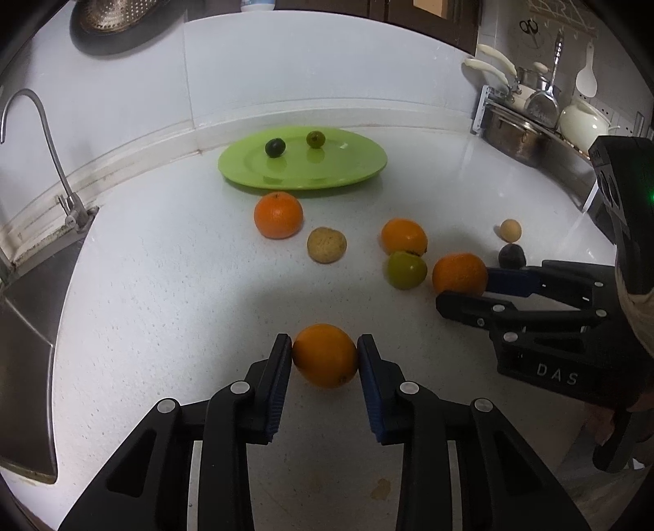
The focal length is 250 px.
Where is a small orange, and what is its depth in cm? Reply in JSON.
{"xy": [325, 356], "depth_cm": 10.3}
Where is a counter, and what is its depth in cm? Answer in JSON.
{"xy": [163, 286], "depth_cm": 17.0}
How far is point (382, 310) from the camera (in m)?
0.17
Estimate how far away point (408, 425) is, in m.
0.06
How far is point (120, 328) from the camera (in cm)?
14.2
